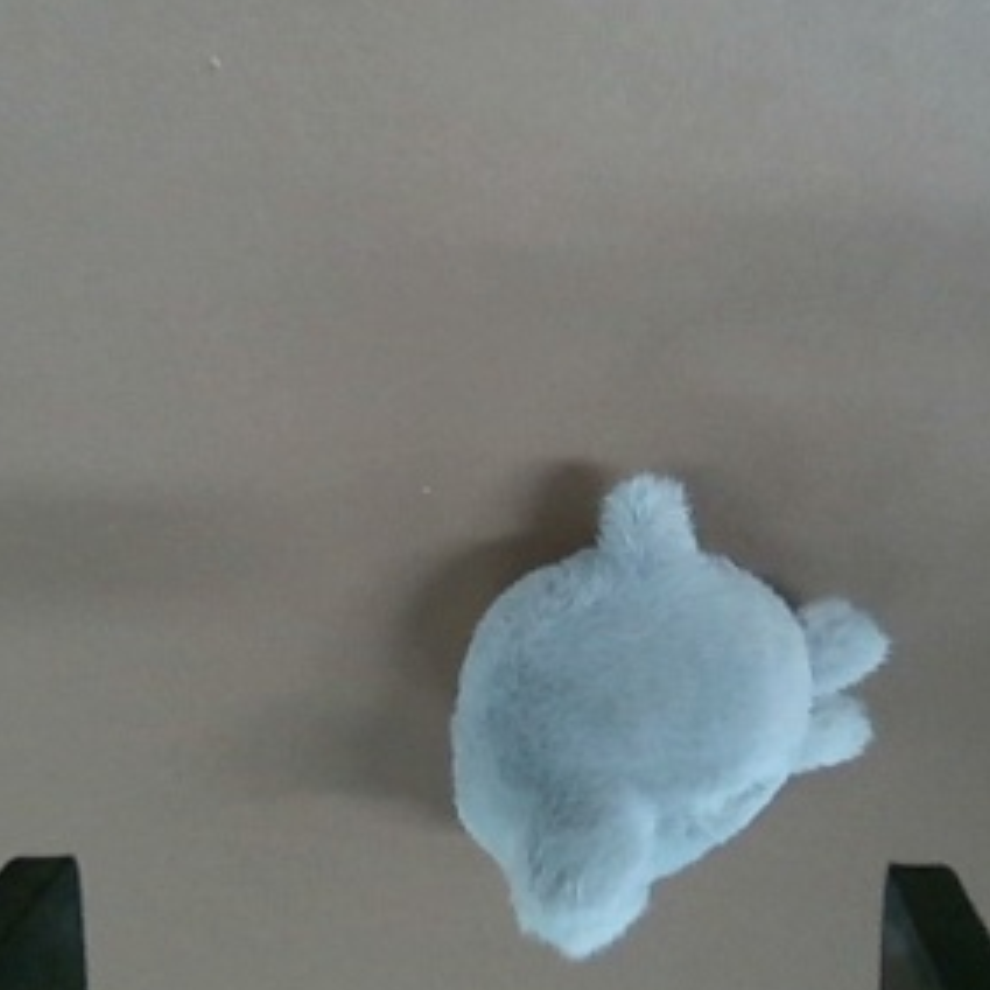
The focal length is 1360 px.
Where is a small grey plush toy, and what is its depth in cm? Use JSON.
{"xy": [634, 711], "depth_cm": 29.8}
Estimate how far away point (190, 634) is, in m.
0.341
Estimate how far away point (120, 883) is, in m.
0.355
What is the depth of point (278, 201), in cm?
31.7
